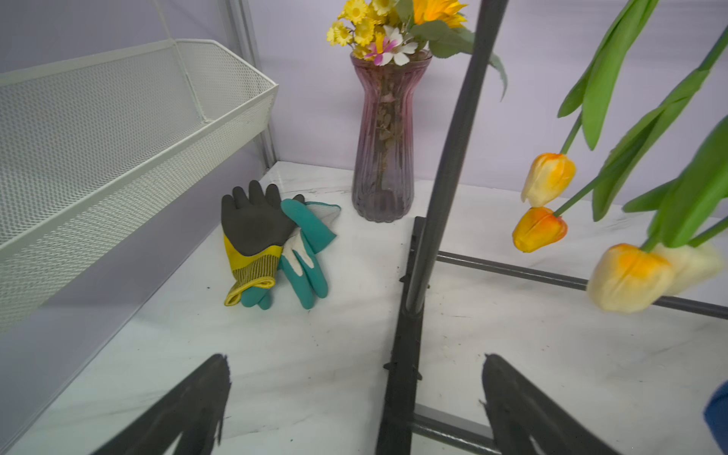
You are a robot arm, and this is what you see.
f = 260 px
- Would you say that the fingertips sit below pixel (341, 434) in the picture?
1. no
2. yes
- 1
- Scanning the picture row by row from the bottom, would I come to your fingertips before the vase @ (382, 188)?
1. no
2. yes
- 2
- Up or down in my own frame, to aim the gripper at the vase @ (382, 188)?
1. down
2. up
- 1
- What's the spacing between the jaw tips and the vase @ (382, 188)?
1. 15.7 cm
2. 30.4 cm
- 2
